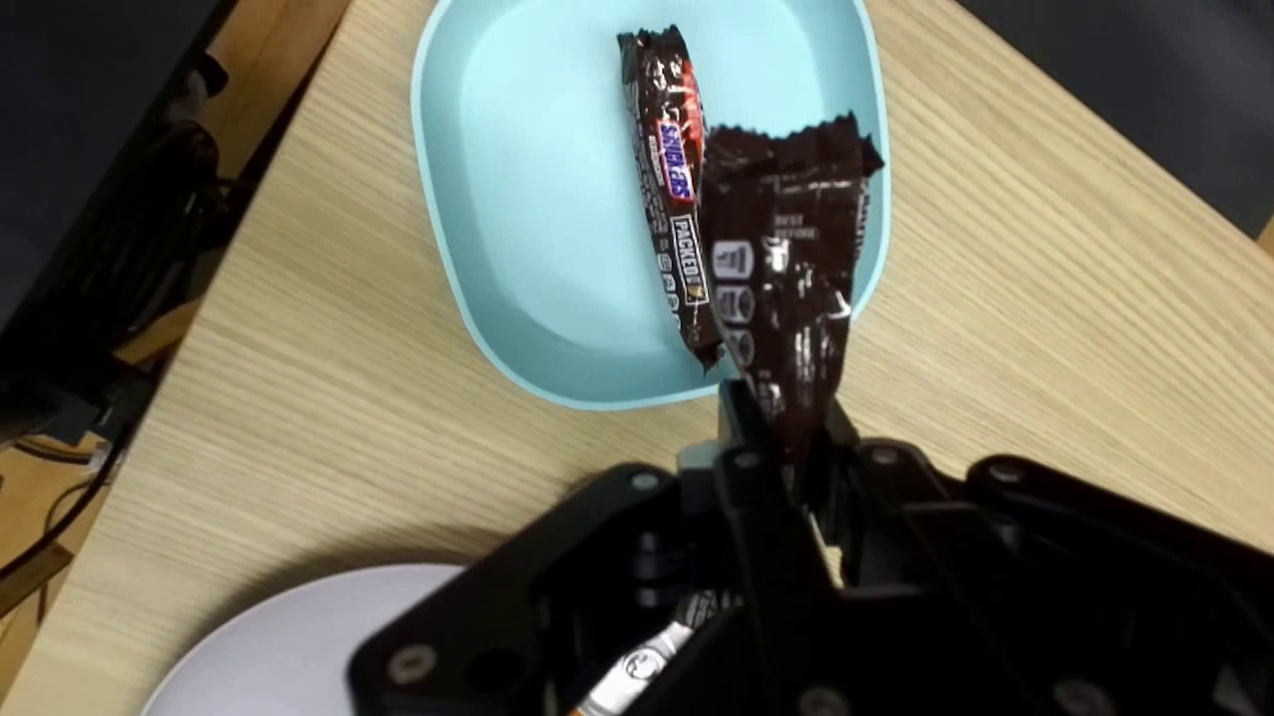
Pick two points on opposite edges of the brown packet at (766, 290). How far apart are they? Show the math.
Actual size ~ 2.7 cm
Opposite edges: (712, 279), (850, 307)
Size in the image = sqrt((850 - 712)**2 + (307 - 279)**2) = 141 px
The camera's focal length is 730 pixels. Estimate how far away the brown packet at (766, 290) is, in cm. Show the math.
Distance = focal length * actual size / size in the image = 730 * 2.7 / 141 = 14.0 cm
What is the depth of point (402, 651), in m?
0.085
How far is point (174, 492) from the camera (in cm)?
31.9
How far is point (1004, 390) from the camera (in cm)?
37.7
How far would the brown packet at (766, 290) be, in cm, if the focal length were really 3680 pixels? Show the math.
Distance = focal length * actual size / size in the image = 3680 * 2.7 / 141 = 70.5 cm
